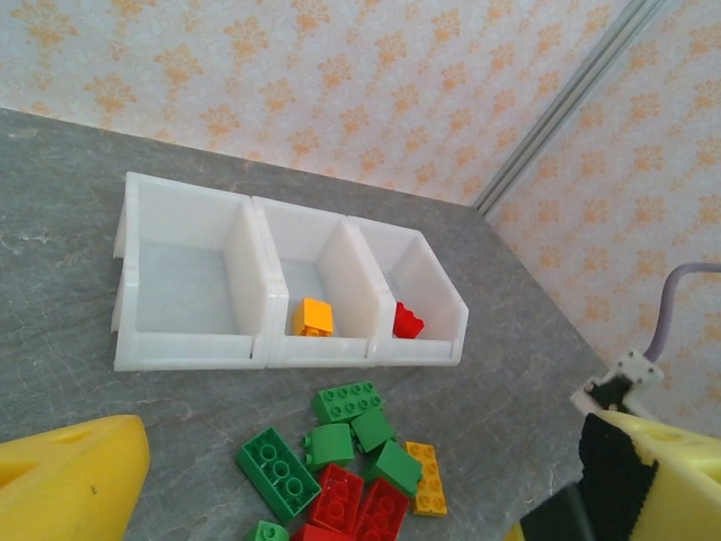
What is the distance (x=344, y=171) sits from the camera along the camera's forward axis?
0.813 metres

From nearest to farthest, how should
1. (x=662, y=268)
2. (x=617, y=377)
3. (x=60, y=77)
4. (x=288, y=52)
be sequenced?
(x=617, y=377)
(x=60, y=77)
(x=288, y=52)
(x=662, y=268)

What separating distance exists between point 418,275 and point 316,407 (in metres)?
0.241

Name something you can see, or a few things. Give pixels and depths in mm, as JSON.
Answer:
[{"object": "containers", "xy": [189, 349], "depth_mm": 352}]

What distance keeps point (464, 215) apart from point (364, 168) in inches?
10.06

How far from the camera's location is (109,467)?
0.273ft

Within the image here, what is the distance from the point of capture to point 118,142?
561mm

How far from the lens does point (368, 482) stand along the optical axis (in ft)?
1.241

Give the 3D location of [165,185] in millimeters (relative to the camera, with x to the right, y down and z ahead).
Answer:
(-180, -82, 419)

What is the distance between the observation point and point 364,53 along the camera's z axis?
66.6 centimetres

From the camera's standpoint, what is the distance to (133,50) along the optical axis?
1.772 ft

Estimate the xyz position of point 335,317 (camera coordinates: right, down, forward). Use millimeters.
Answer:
(-23, 53, 517)

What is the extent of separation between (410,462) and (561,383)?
369 millimetres

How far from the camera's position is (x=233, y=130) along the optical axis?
2.192 ft

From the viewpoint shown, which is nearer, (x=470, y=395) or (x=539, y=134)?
(x=470, y=395)

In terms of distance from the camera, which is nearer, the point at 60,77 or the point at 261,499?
the point at 261,499

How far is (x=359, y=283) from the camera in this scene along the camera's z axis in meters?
0.482

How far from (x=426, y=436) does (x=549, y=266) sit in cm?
59.6
